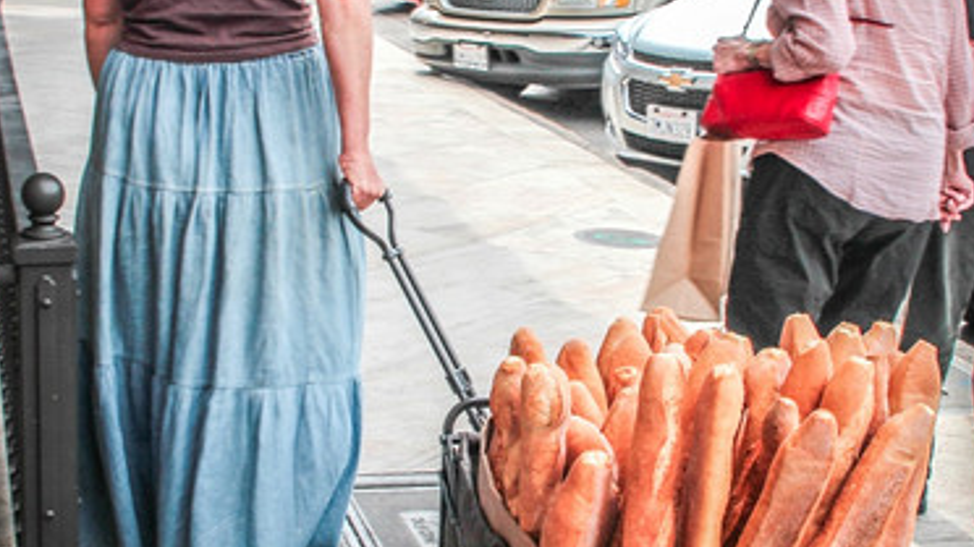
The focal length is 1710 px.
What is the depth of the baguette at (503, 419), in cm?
295.9
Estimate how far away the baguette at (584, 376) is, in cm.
310.5
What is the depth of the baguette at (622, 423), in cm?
285.0
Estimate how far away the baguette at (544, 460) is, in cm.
283.0
